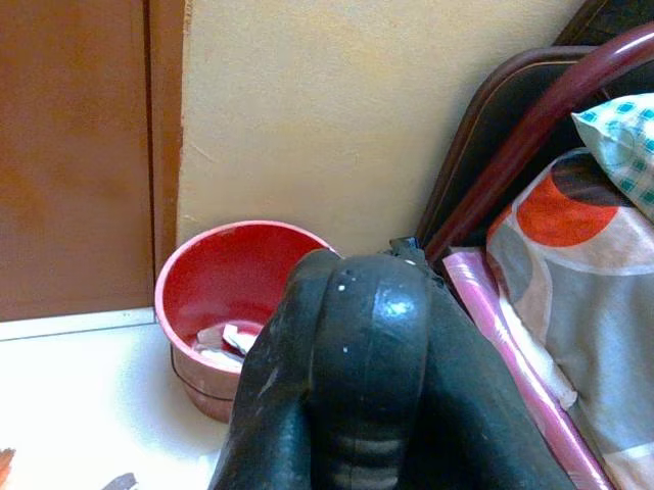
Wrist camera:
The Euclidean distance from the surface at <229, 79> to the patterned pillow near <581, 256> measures 50.5 cm.
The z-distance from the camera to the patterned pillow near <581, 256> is 54.6 cm.
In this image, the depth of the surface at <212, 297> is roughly 77.5 cm.
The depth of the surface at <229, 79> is 52.9 cm.
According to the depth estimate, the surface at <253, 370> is 6.6 cm from the camera.
